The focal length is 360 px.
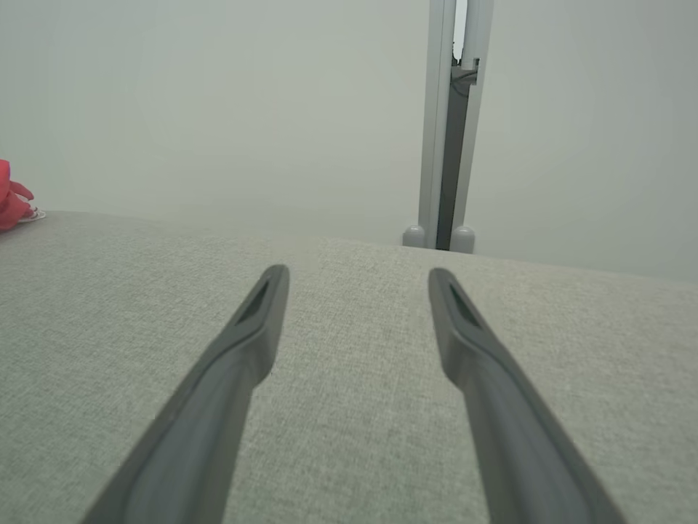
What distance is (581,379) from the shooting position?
16.1cm

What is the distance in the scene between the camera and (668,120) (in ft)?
1.444

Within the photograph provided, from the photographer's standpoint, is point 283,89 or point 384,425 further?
point 283,89

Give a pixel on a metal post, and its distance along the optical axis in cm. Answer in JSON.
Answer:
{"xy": [435, 124], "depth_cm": 53.3}

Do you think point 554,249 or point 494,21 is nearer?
point 494,21

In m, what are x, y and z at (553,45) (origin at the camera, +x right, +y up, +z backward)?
(0.269, 0.285, -0.447)

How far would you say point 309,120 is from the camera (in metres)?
0.580

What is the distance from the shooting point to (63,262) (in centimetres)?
29.0

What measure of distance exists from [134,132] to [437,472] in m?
0.779

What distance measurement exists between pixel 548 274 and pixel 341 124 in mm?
418

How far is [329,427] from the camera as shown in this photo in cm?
14.5

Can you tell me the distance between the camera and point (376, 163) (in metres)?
0.581

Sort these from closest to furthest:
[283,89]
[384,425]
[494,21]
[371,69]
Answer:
[384,425] → [494,21] → [371,69] → [283,89]

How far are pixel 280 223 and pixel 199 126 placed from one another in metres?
0.220

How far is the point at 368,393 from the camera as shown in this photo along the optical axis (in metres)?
0.159

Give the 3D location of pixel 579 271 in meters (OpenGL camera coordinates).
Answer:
(0.177, -0.007, -0.264)

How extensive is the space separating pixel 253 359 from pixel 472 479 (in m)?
0.097

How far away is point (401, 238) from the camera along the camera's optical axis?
629 millimetres
